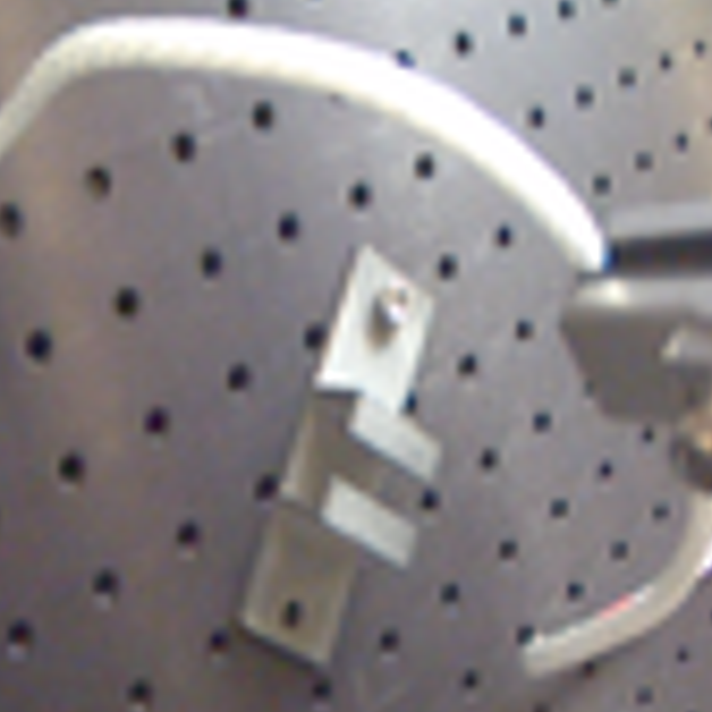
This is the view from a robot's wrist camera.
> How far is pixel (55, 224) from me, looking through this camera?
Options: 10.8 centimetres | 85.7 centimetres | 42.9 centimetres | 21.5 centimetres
21.5 centimetres
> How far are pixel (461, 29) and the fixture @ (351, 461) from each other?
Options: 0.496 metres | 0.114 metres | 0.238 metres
0.114 metres
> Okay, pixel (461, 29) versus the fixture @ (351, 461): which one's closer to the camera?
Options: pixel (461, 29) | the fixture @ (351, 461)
the fixture @ (351, 461)
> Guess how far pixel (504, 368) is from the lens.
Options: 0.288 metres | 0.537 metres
0.288 metres
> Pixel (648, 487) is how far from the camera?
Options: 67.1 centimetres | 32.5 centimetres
32.5 centimetres
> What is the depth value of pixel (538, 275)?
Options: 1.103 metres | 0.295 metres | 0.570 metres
0.295 metres
